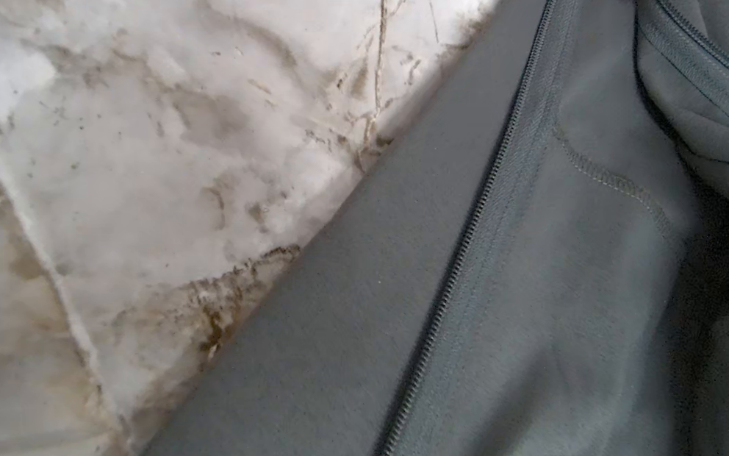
* **farther from lens, point column 686, row 149 or point column 14, row 162:** Point column 686, row 149.
* **depth reading for point column 278, row 60:** 150 millimeters.
* **point column 161, row 4/point column 361, row 5 farther from lens:** Point column 361, row 5.
* **spatial distance point column 161, row 4 to point column 31, row 94:** 42 millimeters.
* **real distance point column 686, row 149 to point column 278, row 60:** 214 millimeters.
* **d(point column 14, row 162, point column 361, row 5):** 119 millimeters.
